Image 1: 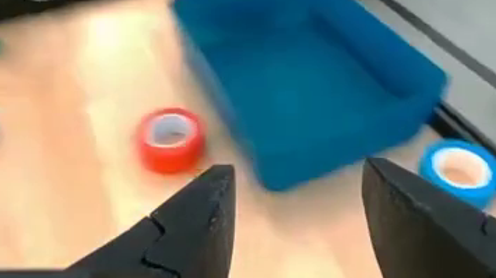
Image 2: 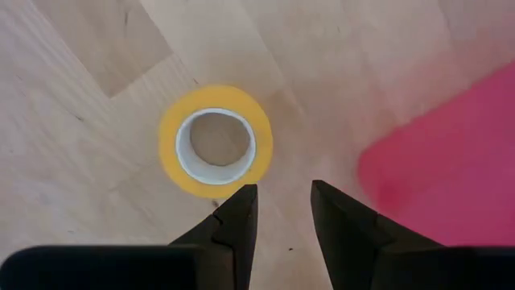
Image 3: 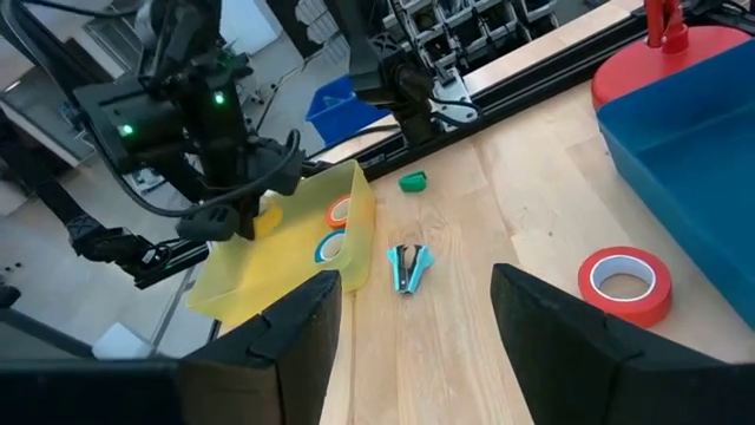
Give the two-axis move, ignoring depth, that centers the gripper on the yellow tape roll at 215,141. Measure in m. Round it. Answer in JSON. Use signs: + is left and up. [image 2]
{"left_m": 0.04, "up_m": 0.00}
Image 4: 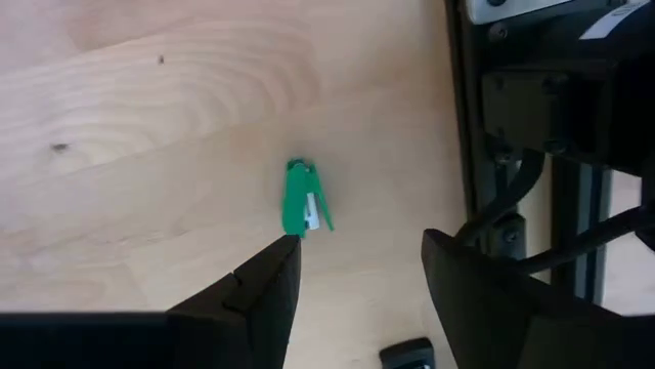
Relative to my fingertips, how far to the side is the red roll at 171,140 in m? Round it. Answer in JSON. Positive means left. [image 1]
{"left_m": 0.09}
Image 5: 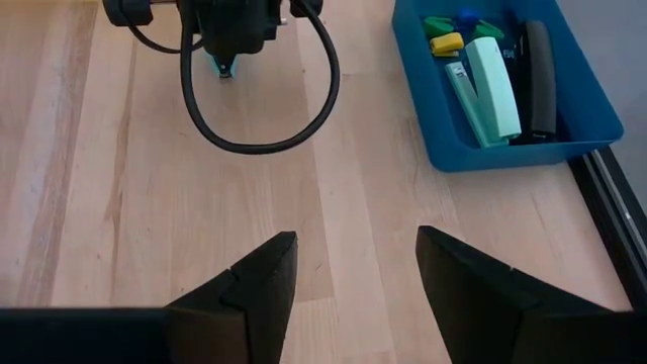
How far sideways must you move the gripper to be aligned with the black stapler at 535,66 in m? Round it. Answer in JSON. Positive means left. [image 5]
{"left_m": -0.23}
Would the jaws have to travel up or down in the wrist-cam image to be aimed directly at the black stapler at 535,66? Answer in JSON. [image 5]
{"result": "up"}
